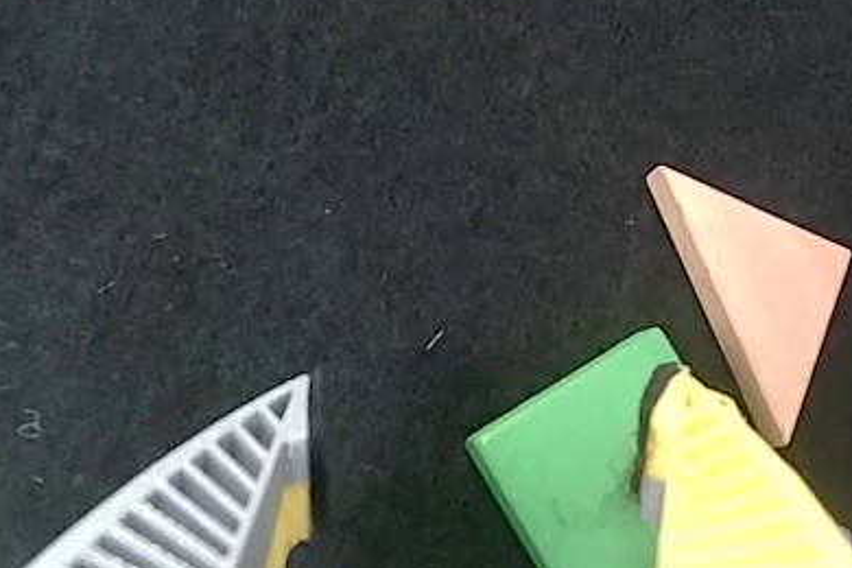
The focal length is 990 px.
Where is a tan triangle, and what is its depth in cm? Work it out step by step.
Position in the image: (756, 289)
Opposite edges: (706, 313), (848, 249)
Size in the image = √((848 - 706)² + (313 - 249)²) = 156 px
True size ≈ 2.7 cm
Distance from the camera = focal length · true size / size in the image = 990 · 2.7 / 156 = 17.1 cm
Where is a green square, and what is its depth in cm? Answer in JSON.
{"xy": [560, 497], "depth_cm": 15.0}
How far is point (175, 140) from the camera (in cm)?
16.4
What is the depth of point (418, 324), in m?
0.161
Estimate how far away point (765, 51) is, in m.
0.175
